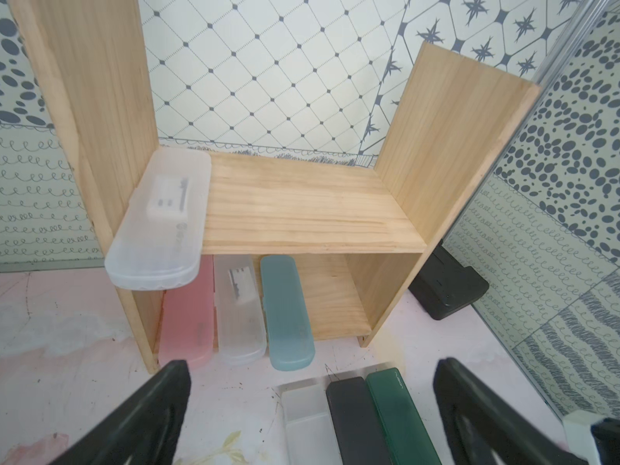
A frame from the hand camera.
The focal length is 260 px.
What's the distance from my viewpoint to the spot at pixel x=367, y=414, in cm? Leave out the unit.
43.9
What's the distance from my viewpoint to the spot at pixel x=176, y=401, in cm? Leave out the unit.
9.0
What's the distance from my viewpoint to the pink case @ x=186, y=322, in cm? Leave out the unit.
41.9
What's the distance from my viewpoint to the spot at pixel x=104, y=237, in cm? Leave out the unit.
24.8
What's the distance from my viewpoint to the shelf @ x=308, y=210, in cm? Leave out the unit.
36.4
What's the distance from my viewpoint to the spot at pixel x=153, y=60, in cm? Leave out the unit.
38.4
